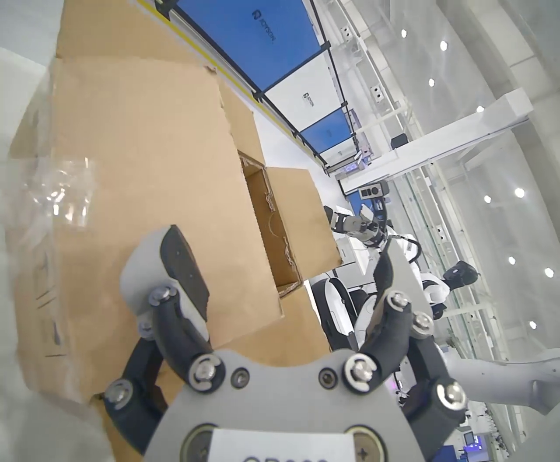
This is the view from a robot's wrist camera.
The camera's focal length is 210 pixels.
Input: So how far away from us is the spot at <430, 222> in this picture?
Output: 6.04m
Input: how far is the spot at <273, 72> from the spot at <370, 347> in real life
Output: 3.28m
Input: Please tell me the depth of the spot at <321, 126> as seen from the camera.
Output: 4.02m
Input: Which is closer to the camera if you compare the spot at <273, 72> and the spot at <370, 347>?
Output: the spot at <370, 347>
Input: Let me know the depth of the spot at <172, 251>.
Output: 0.09m
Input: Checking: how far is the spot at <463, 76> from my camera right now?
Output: 4.30m
